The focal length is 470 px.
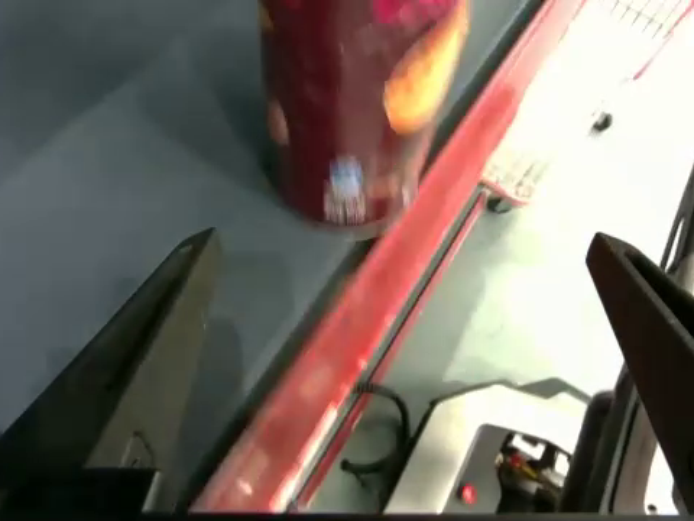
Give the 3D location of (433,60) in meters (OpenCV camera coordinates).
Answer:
(0.025, -0.057, 0.137)

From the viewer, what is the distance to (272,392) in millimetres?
182

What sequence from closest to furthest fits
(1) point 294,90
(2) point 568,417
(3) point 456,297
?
1. (1) point 294,90
2. (2) point 568,417
3. (3) point 456,297

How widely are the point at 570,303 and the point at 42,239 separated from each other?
1.272 meters

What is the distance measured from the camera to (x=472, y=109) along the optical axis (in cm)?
25.4

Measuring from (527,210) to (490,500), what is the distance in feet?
2.649

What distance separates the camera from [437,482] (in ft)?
2.760

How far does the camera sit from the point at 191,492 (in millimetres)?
165

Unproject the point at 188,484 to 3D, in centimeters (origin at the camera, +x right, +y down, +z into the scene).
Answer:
(-5.4, 7.7, 16.6)

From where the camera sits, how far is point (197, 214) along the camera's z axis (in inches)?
8.28

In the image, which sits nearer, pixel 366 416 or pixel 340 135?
pixel 340 135

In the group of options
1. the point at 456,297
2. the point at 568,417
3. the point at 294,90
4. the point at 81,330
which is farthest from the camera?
the point at 456,297

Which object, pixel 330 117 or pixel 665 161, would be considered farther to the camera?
pixel 665 161

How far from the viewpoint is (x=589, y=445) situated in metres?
0.414

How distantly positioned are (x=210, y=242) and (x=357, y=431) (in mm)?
973

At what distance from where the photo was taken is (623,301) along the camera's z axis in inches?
4.33

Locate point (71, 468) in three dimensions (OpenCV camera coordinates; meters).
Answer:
(-0.039, 0.029, 0.068)

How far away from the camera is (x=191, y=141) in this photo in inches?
8.94

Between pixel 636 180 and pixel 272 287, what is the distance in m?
1.576

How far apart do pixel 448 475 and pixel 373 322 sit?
746mm

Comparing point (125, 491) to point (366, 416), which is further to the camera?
point (366, 416)

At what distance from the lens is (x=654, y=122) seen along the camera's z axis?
156.1 centimetres

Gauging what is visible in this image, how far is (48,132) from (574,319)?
1.258 meters
